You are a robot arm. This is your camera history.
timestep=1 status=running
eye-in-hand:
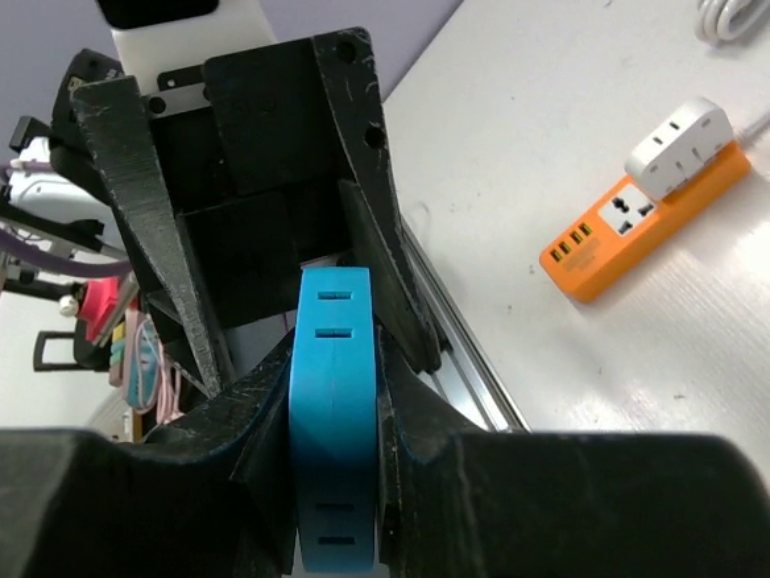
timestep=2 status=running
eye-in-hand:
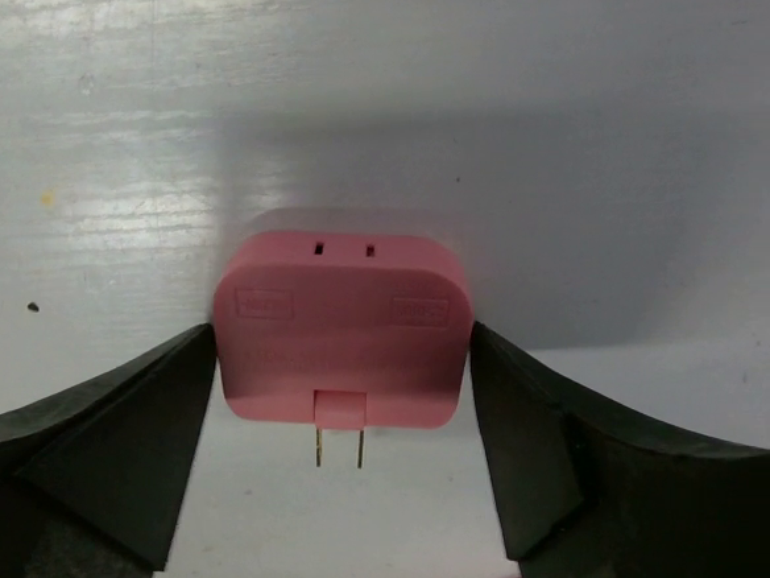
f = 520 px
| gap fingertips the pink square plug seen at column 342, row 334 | 2.0 centimetres. |
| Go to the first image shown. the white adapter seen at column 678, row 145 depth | 33.8 centimetres. |
